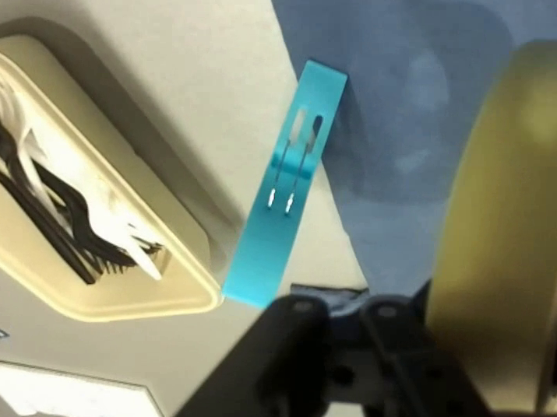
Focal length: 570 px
**Question:** How far from the camera would you say the spot at pixel column 234, row 122 is?
**Answer:** 34.0 centimeters

**Question:** Tell me the depth offset from the spot at pixel column 386, row 409 to the spot at pixel column 34, row 260.
**Answer:** 34.0 centimeters

**Question:** Need depth of the tape at column 533, row 187 from the camera.
**Answer:** 11.0 centimeters

**Question:** What's the depth of the spot at pixel column 470, row 14 in this frame?
**Answer:** 24.7 centimeters

**Question:** Give me the depth of the spot at pixel column 361, row 201.
**Answer:** 35.4 centimeters

**Question:** Judge whether the spot at pixel column 179, row 5 lies more than 70 centimeters away from the camera. Reply YES or NO.
**Answer:** NO

